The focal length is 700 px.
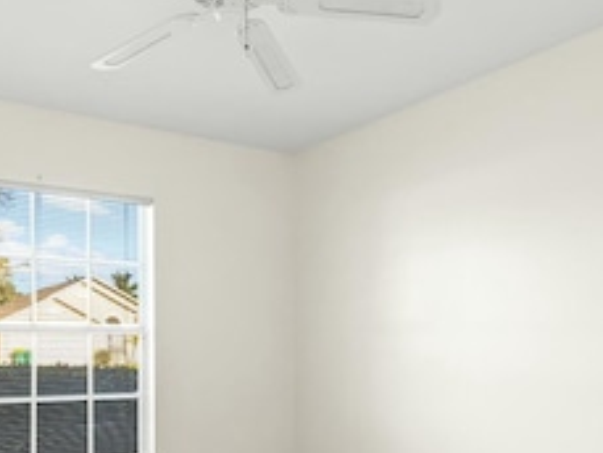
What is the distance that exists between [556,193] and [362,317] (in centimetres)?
146

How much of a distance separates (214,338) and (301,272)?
2.66 ft

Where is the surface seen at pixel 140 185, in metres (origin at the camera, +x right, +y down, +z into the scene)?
(-1.03, -0.23, 4.35)

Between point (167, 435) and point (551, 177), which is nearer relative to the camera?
point (551, 177)

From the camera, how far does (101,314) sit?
424cm

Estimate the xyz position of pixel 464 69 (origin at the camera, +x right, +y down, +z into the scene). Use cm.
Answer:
(80, -76, 374)

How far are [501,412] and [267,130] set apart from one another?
87.7 inches

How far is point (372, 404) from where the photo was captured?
4251 millimetres

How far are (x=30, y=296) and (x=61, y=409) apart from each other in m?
0.71

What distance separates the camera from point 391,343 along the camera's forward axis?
13.7 ft

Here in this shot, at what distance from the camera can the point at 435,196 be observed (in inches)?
159

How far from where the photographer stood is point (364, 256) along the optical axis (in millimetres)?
4441

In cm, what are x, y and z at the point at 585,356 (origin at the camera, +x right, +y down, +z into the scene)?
(126, 61, 321)

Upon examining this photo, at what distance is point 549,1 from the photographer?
3.05 m

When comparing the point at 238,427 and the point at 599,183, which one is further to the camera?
the point at 238,427

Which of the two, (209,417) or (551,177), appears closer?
(551,177)

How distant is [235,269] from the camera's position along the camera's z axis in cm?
469

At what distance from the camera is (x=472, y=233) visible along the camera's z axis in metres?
3.80

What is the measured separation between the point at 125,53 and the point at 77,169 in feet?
5.70

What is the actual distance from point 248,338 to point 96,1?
2538mm

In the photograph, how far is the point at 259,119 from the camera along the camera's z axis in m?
4.35
